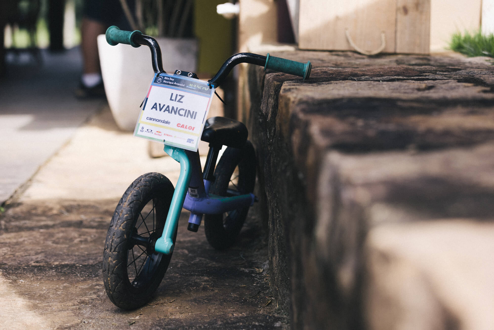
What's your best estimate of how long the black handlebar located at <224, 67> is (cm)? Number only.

42.4

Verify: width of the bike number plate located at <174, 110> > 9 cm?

yep

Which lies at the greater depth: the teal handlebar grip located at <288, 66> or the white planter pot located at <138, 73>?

white planter pot

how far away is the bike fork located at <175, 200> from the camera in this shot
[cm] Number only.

149.0

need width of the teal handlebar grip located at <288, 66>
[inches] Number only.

1.0

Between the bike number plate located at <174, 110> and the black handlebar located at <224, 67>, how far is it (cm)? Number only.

13.7

